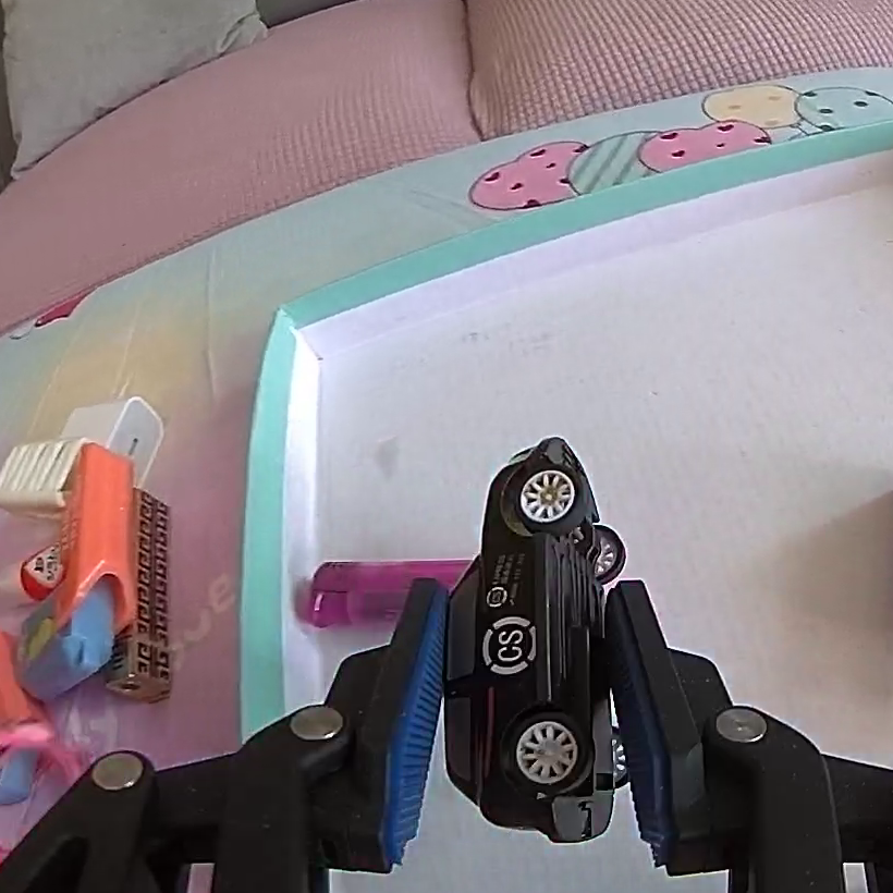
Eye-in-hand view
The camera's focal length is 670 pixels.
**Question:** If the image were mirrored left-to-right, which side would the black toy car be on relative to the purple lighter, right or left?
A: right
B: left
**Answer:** B

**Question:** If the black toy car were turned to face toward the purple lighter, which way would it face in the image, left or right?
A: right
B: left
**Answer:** B

